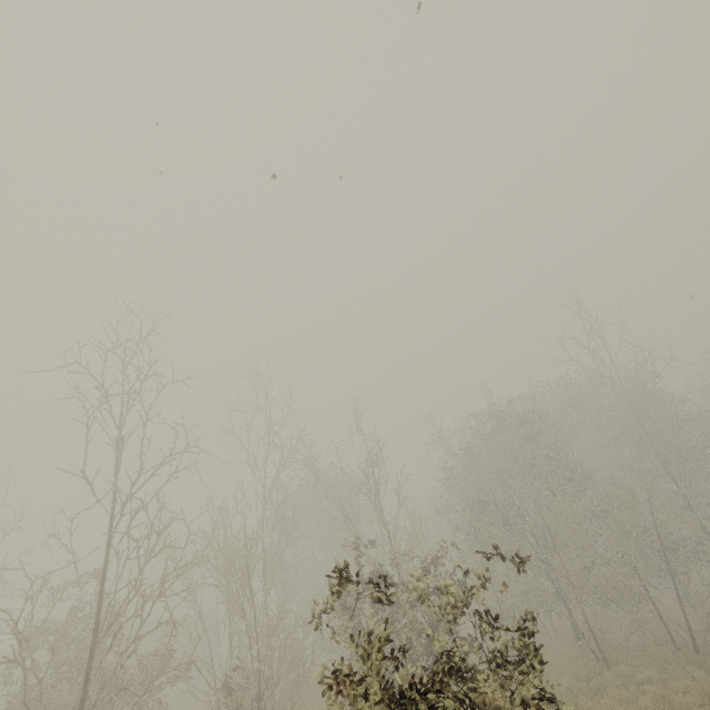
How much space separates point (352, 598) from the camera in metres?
11.4

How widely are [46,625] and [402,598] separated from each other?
13071 millimetres

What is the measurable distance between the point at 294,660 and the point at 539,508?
12.8m

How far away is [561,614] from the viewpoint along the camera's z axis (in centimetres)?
2153

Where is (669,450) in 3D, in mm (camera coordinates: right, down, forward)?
(14756, 4502, 16656)

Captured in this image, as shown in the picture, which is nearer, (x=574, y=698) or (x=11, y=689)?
(x=574, y=698)

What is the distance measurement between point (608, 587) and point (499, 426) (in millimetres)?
8638

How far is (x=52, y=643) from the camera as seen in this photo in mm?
13375

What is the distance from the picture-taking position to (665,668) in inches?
487

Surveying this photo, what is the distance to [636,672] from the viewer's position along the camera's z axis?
13.0m

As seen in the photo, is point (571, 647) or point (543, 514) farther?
point (571, 647)

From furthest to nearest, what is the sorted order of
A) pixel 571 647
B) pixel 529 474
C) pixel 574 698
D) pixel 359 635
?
pixel 529 474 → pixel 571 647 → pixel 574 698 → pixel 359 635

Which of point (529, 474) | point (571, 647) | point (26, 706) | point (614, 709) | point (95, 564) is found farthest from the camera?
point (95, 564)

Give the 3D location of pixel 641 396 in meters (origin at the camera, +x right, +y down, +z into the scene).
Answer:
(15.27, 2.22, 18.91)

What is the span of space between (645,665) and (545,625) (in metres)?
9.49

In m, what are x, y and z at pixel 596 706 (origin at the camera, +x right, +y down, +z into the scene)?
(7.64, 11.12, 11.24)

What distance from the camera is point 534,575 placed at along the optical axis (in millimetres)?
22406

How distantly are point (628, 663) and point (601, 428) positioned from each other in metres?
13.9

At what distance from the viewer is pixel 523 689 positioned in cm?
397

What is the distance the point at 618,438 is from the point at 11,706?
3278 centimetres

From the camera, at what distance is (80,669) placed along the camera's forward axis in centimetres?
1236

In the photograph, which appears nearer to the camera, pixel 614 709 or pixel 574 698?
pixel 614 709

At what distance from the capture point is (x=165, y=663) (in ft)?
46.6
